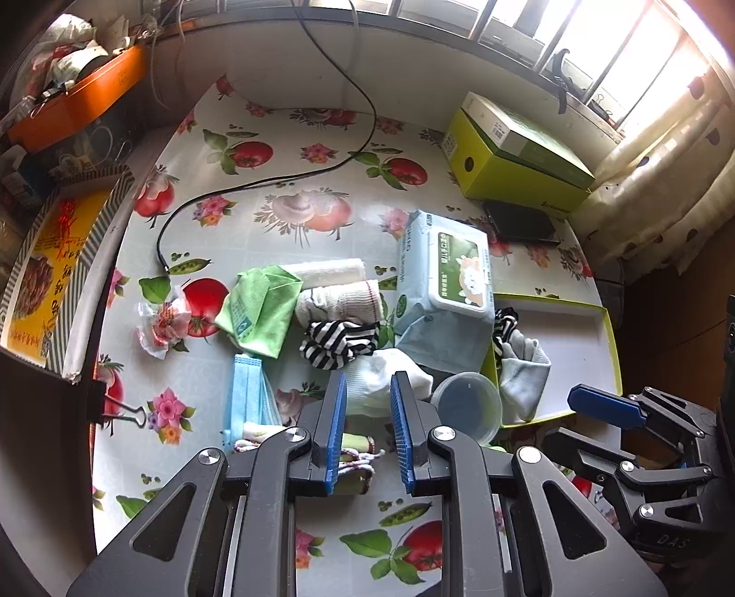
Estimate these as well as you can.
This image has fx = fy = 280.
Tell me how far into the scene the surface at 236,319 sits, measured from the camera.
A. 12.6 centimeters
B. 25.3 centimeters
B
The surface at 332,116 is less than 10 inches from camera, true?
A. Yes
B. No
B
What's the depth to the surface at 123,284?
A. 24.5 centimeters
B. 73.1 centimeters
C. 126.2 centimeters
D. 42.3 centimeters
A
